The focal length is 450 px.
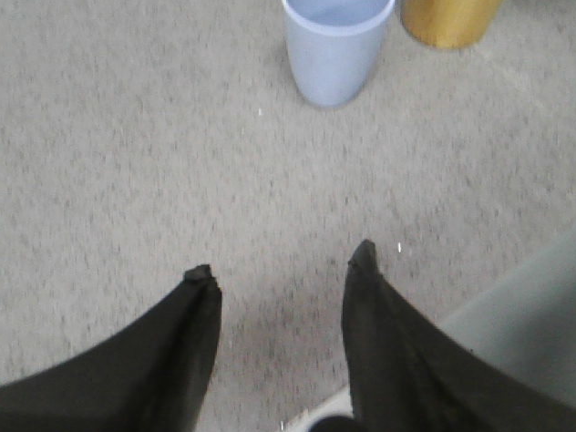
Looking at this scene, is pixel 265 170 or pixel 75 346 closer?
pixel 75 346

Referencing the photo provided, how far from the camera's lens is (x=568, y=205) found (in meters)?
0.347

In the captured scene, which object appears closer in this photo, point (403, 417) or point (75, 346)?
point (403, 417)

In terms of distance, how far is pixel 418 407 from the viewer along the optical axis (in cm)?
7.8

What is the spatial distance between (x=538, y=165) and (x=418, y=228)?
0.114m

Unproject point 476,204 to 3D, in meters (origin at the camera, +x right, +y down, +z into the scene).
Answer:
(0.147, -0.009, 0.349)

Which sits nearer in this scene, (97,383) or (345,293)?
(97,383)

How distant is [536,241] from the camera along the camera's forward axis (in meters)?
0.337

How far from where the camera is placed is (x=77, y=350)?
31.7 cm

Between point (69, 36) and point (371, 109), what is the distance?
297 millimetres

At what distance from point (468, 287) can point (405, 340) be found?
0.265 metres

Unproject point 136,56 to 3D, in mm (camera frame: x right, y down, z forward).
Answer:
(-142, -149, 416)

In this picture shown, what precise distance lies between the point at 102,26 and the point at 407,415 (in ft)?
1.506

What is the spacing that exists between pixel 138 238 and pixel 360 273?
267 mm

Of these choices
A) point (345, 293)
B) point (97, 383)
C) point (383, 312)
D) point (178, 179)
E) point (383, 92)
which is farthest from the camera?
point (383, 92)

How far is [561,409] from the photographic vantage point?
6.5cm

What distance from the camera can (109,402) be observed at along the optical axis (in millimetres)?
63

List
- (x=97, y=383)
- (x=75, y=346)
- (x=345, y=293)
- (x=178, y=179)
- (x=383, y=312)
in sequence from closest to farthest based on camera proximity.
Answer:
1. (x=97, y=383)
2. (x=383, y=312)
3. (x=345, y=293)
4. (x=75, y=346)
5. (x=178, y=179)

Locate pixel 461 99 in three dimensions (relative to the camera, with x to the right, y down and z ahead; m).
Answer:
(0.151, -0.101, 0.388)

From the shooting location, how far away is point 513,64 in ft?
1.312

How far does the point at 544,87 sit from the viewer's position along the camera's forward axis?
0.389 metres

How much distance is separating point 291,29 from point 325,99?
8.0 centimetres

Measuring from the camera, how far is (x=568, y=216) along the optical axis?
0.344 metres
